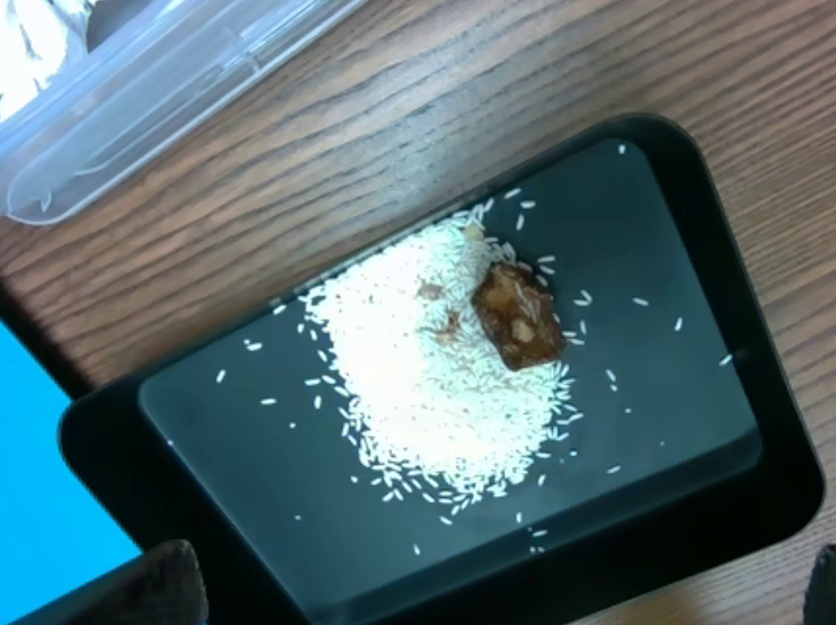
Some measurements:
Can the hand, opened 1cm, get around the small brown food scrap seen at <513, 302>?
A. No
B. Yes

A

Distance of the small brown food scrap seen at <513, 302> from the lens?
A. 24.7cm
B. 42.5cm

A

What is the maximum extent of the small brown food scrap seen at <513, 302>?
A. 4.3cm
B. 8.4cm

A

